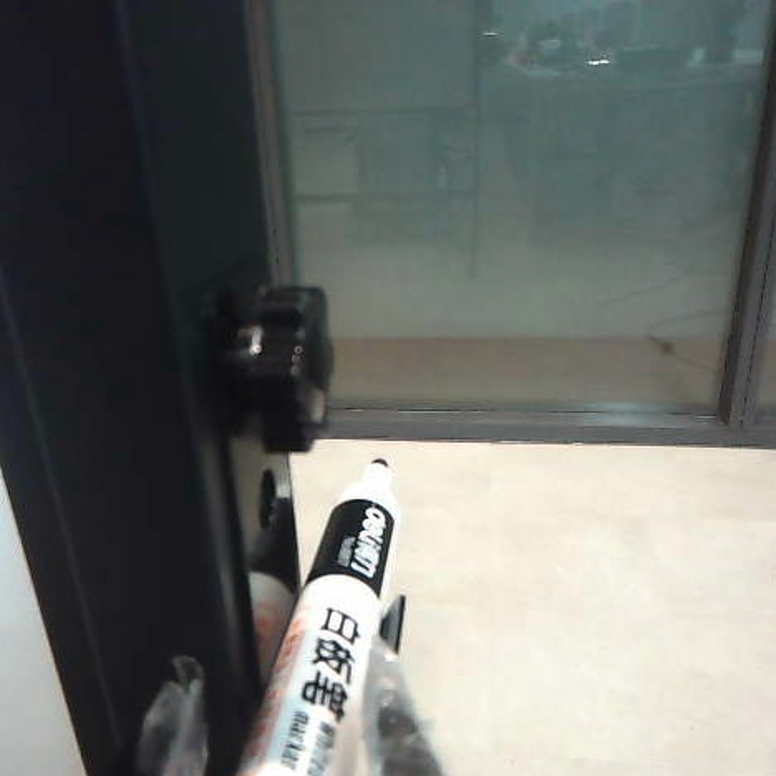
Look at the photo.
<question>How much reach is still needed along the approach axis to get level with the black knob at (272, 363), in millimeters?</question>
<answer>Approx. 18 mm.</answer>
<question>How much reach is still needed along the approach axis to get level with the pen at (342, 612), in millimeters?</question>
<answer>Approx. 24 mm.</answer>
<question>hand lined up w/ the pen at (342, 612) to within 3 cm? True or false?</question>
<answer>true</answer>
